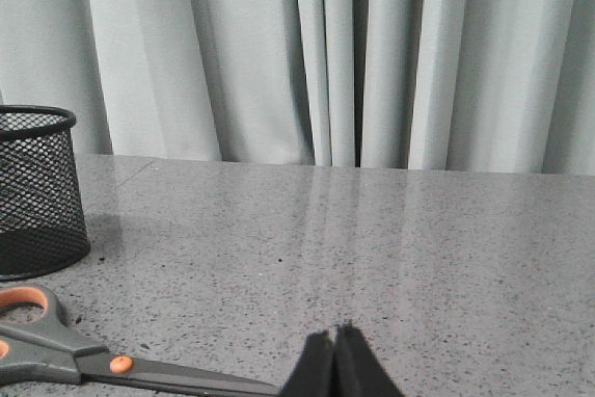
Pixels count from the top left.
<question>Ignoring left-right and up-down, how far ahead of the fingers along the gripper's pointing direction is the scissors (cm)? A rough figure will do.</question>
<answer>12 cm</answer>
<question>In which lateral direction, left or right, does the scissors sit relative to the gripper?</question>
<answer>left</answer>
